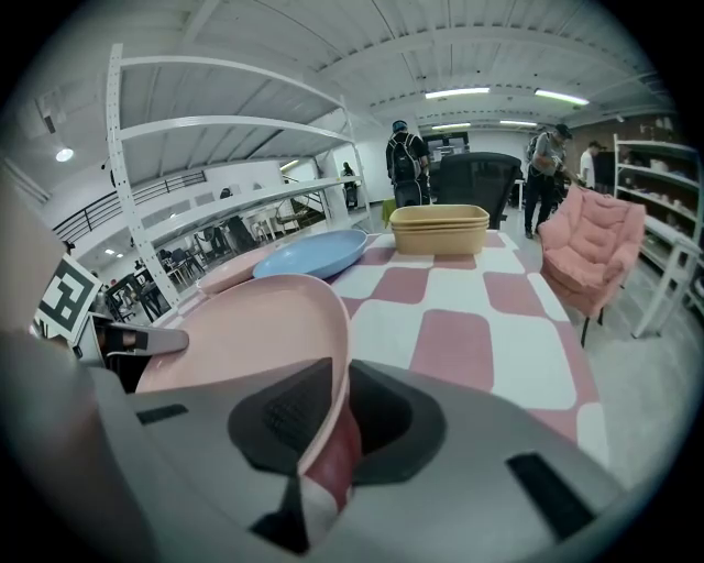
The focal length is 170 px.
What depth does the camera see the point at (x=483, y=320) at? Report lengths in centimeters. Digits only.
12.6
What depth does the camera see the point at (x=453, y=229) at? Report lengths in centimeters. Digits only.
21.5
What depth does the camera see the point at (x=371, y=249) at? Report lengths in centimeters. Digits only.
34.9
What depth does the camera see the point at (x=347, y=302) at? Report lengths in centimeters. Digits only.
20.7
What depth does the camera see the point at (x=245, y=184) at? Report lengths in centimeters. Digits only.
369.3
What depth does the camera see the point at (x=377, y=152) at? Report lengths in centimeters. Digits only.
416.5
